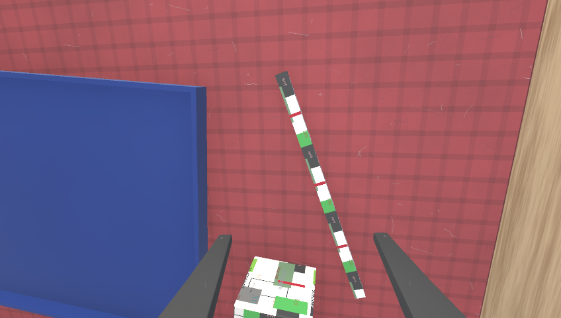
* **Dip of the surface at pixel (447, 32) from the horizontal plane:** 0 degrees
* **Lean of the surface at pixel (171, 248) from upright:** 90 degrees
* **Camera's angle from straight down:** 18 degrees
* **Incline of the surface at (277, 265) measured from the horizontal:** 90 degrees
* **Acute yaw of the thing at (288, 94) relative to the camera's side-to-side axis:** 69 degrees
